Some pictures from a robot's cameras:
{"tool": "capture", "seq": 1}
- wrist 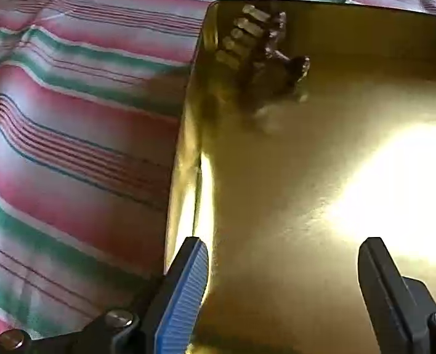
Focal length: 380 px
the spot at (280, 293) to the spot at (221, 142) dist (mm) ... 115
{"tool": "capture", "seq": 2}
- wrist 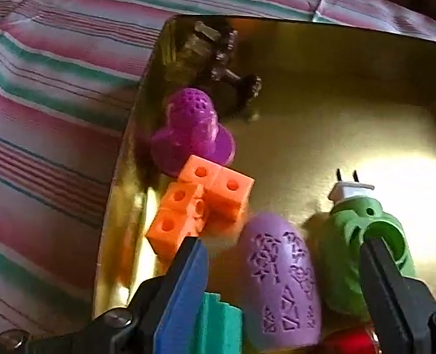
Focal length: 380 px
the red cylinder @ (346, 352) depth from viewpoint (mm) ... 160
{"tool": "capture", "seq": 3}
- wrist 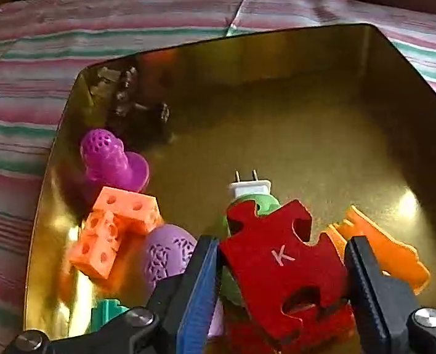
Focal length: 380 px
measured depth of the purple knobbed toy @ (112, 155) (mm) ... 260
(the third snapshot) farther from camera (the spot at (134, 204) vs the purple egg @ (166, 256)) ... spot at (134, 204)
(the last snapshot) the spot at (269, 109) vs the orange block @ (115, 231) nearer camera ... orange block @ (115, 231)
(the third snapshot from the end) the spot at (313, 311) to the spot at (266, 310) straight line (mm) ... 25
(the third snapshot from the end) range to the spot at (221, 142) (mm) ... 267
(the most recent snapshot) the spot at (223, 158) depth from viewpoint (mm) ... 299
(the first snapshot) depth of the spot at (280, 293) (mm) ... 201
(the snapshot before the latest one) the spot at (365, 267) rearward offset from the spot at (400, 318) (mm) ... 28
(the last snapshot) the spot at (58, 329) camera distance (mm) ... 207
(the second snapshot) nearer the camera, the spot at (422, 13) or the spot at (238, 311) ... spot at (238, 311)
